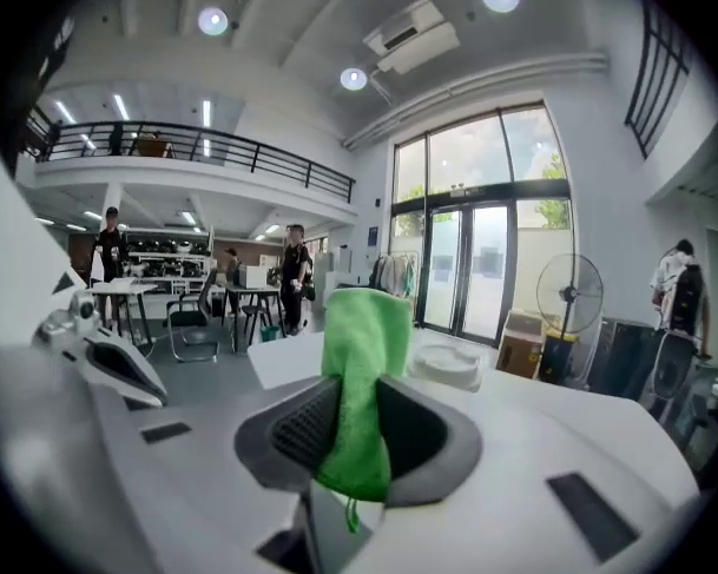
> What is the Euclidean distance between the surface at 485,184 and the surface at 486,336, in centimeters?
about 272.0 cm
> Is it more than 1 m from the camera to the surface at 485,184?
yes
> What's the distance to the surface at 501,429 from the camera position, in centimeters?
about 23.4 cm
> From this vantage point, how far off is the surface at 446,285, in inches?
about 126.5 in
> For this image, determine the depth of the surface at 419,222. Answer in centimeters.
about 364.8 cm
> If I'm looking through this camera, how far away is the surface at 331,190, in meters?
about 4.387 m
